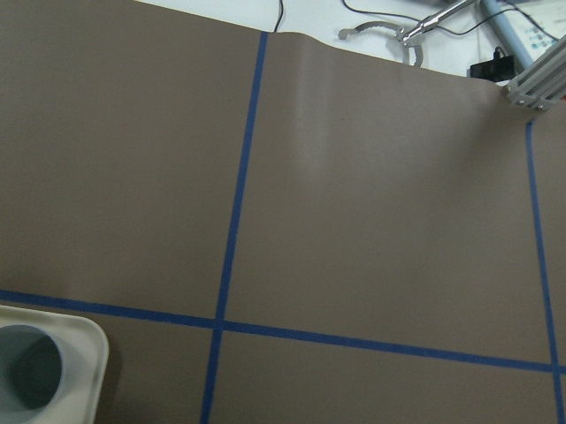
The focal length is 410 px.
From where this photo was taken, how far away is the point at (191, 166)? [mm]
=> Depth: 484 millimetres.
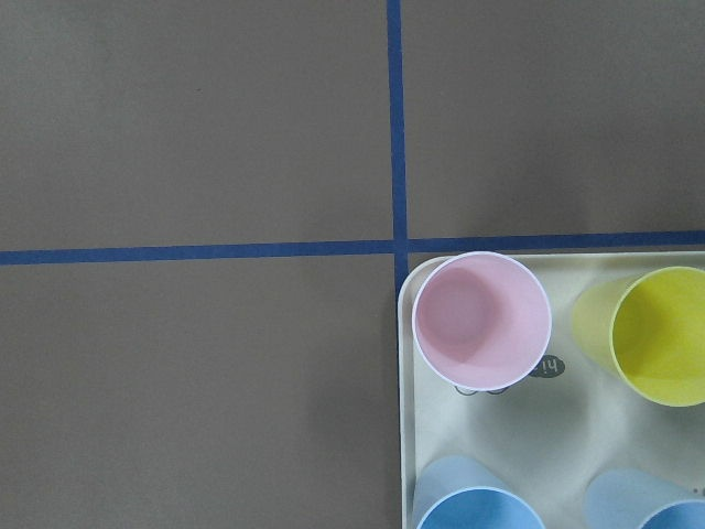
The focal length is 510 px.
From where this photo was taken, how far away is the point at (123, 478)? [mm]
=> Depth: 370 millimetres.
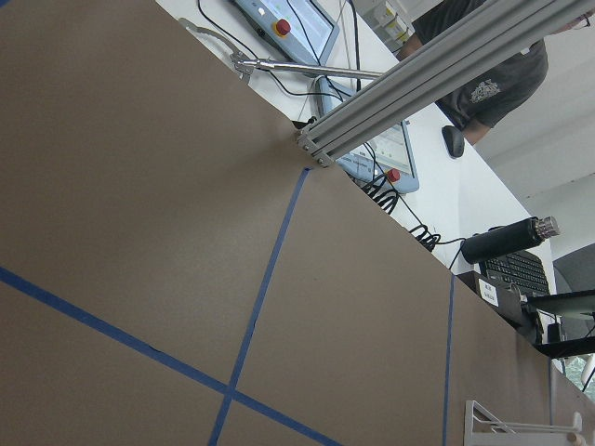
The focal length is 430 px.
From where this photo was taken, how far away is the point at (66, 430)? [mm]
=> Depth: 350 millimetres.
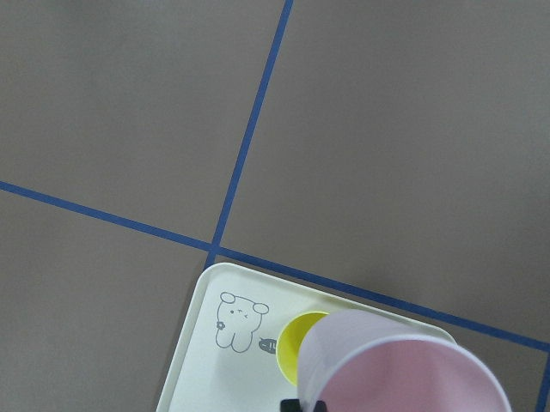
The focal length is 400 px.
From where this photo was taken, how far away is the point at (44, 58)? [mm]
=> Depth: 517 millimetres.
